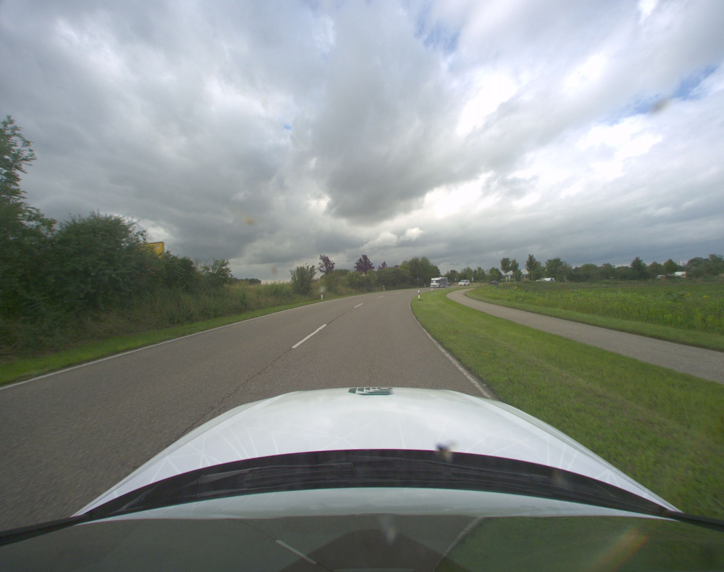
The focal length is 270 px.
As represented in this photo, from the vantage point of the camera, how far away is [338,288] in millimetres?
37268

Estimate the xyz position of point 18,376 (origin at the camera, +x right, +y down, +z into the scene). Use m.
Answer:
(-5.69, 1.48, 4.42)

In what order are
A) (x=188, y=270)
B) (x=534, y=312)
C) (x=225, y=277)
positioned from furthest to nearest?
(x=225, y=277), (x=534, y=312), (x=188, y=270)

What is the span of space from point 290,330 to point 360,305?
36.9 feet

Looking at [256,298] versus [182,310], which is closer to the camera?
[182,310]

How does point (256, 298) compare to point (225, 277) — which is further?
point (256, 298)

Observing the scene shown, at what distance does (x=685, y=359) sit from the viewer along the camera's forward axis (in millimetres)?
5550

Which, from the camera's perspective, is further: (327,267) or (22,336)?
(327,267)

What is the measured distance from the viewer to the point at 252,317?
12600mm

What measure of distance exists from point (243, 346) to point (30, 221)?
6.50 meters

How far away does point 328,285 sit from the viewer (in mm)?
36685

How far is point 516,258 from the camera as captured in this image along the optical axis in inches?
2971

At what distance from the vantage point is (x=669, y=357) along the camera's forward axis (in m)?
5.68

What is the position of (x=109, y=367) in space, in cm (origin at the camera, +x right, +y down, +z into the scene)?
(-483, 153, 507)

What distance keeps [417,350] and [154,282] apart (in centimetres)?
1170

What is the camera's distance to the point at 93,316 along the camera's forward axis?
26.6 feet

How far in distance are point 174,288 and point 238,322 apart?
4636 mm

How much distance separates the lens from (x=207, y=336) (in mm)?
8049

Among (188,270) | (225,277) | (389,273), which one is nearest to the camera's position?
(188,270)

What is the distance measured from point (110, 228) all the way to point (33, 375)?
19.0 feet

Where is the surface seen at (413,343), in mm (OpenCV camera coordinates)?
(1198, 1507, 7035)

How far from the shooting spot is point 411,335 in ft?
26.6

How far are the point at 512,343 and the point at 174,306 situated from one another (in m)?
12.4
